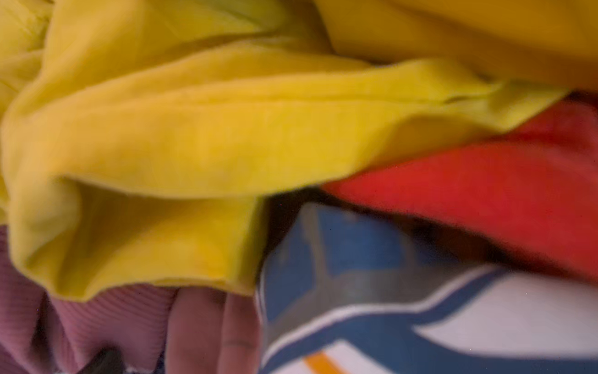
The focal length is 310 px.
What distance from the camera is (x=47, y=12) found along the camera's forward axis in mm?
84

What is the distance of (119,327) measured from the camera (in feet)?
0.30

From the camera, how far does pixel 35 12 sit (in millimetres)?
83

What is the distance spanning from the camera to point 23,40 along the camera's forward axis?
8.2cm

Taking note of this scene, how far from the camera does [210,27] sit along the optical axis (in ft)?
0.21

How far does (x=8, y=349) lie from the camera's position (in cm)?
8.6

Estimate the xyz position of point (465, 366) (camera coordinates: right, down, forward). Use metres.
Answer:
(0.021, 0.022, 0.042)

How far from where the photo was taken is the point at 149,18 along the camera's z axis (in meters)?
0.06

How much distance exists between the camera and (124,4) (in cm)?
6.2

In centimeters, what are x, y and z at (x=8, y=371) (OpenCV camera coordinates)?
(-9.6, 5.7, 9.1)

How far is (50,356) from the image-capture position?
94mm
